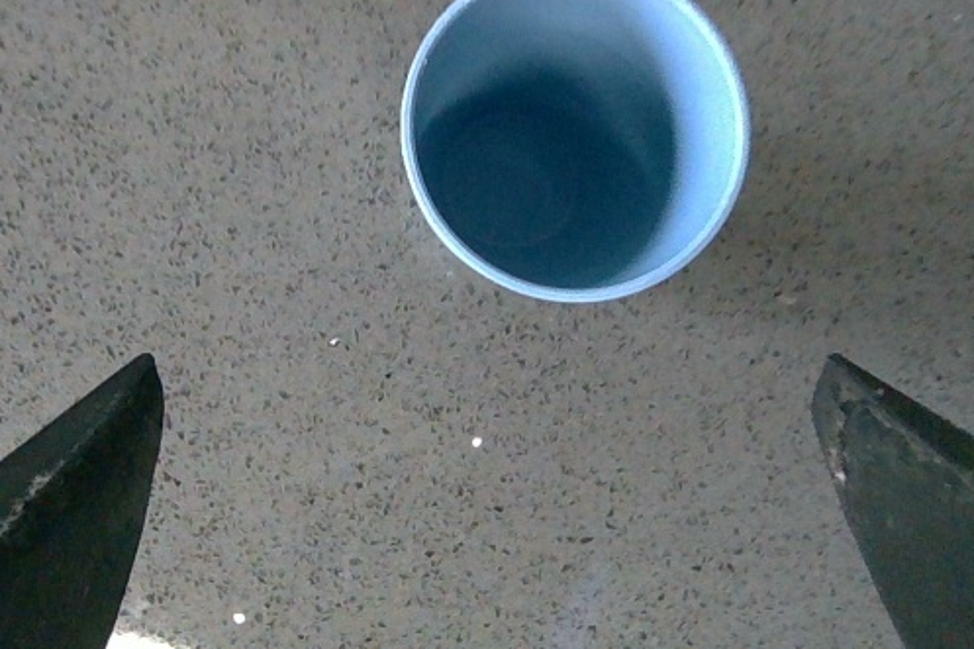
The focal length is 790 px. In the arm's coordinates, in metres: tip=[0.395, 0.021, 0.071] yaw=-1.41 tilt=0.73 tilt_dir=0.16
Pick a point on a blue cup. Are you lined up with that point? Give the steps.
Blue cup: at (579, 130)
Going straight down, the gripper lands at: (425, 383)
Offset right in the picture ≈ 0.050 m
Offset up in the picture ≈ 0.085 m
Picture right, in the arm's axes = (cos(yaw), sin(yaw)) = (cos(-1.41), sin(-1.41)) = (0.160, -0.987)
Picture up, in the arm's axes = (-sin(yaw), cos(yaw)) = (0.987, 0.160)
Move = offset right × picture right + offset up × picture up = 0.050 × (0.160, -0.987) + 0.085 × (0.987, 0.160) = (0.092, -0.036) m
Target = tip + move = (0.395, 0.021) + (0.092, -0.036) = (0.487, -0.015) m
Length of the move = √(0.092² + (-0.036)²) = 0.099 m
Lined up (within 0.02 m)? 0.099 ≥ 0.02, so no
